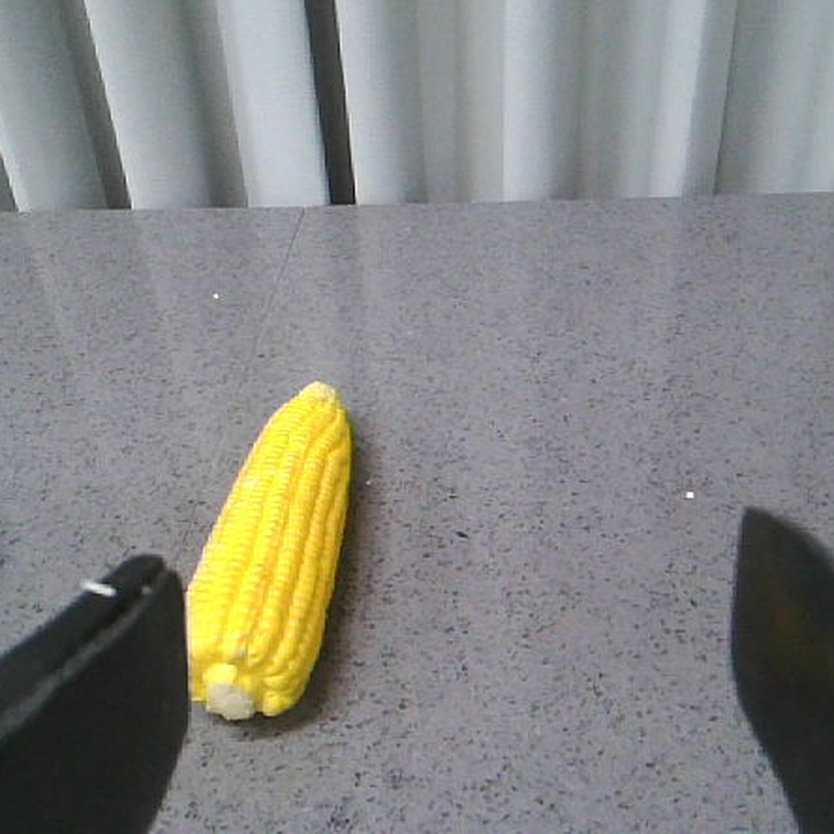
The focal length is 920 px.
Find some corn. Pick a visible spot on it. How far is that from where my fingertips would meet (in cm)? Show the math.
Where the fingertips would meet: at (470, 615), depth ~ 11.7 cm
Corn: at (258, 594), depth ~ 32.2 cm
Forward = object depth - fingertip depth = 32.2 - 11.7 = 20.5 cm
Right of the fingertips ~ -6.8 cm
Down from the fingertips ~ 4.9 cm
Straight-line distance = sqrt(forward**2 + right**2 + down**2) = sqrt(20.5**2 + (-6.8)**2 + 4.9**2) = 22.1 cm
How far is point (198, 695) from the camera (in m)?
0.317
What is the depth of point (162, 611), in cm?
10.6
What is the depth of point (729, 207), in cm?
68.8
